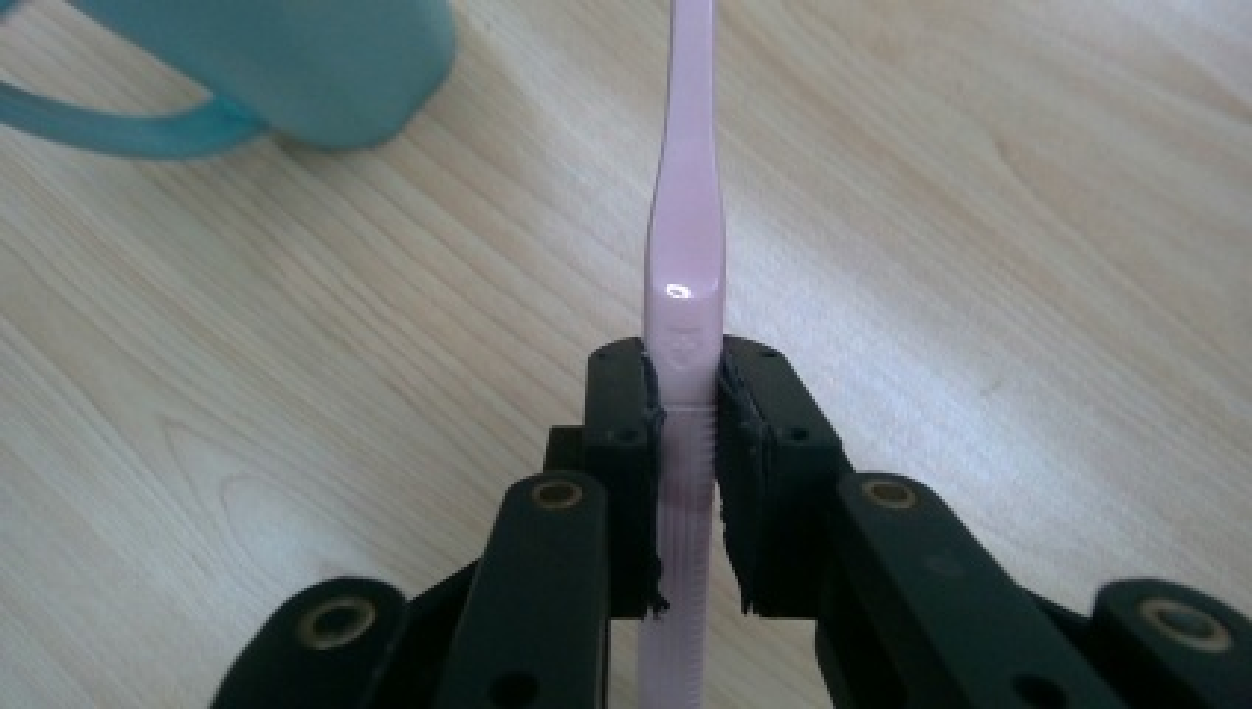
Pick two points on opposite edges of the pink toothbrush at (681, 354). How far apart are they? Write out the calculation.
Physical size ≈ 1.1 cm
Opposite edges: (646, 354), (720, 355)
Size in pixels = √((720 − 646)² + (355 − 354)²) = 74 px
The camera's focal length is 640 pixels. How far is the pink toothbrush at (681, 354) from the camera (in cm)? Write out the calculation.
Depth = focal length × physical size / size in pixels = 640 × 1.1 / 74 = 9.5 cm
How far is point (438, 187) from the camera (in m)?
0.210
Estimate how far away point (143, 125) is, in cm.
17.3
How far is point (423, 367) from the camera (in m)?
0.202
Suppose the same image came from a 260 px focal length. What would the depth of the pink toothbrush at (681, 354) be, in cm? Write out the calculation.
Depth = focal length × physical size / size in pixels = 260 × 1.1 / 74 = 3.9 cm
